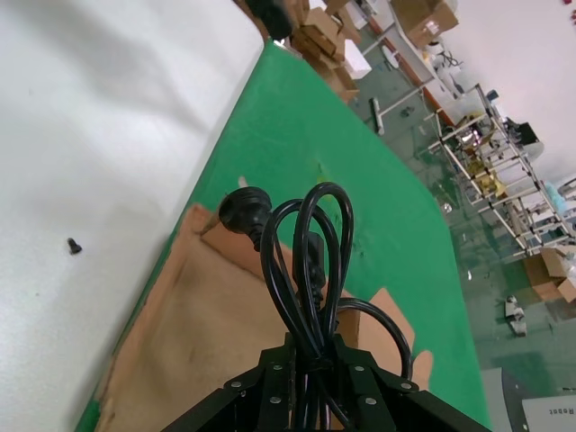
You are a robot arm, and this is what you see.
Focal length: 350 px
Tell me which of pixel (217,244) and the coil located at (301,244) is more distant from the lens. -> pixel (217,244)
Tell me by how much pixel (471,79) is farther from the camera than pixel (142,29). Use m. -> 3.91 metres
How much distance separates the camera from the brown box floor located at (202,334)? Use m. -> 0.29 metres
Is pixel (472,13) at a shallower depth than pixel (456,308)? Return a boolean. -> false
